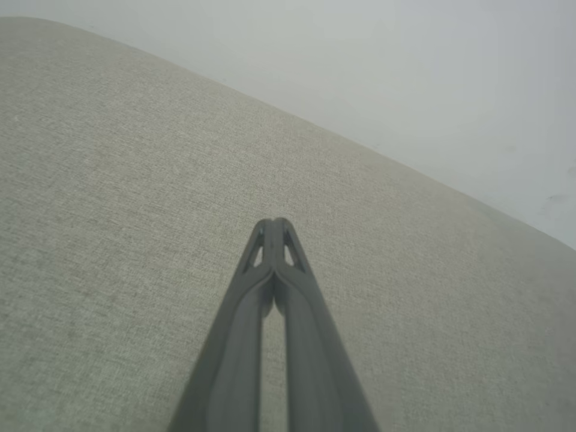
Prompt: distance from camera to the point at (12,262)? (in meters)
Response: About 0.153 m.

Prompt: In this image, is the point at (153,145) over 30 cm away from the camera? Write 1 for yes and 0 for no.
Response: 0

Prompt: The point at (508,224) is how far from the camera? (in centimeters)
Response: About 45.8 cm.

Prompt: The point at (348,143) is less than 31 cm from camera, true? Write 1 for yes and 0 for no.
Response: 0

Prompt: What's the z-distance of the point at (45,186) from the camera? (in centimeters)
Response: About 18.8 cm.

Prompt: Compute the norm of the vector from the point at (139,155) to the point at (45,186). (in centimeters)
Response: About 7.0 cm.

